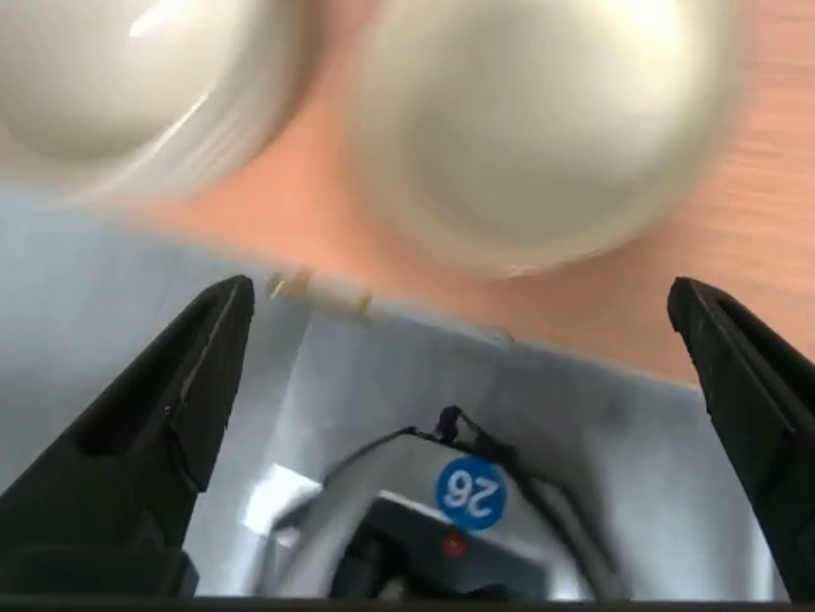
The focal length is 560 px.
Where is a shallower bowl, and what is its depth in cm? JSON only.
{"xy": [537, 118], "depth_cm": 22.1}
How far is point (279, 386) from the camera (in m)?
1.079
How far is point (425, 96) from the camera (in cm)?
22.6
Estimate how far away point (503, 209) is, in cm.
21.7
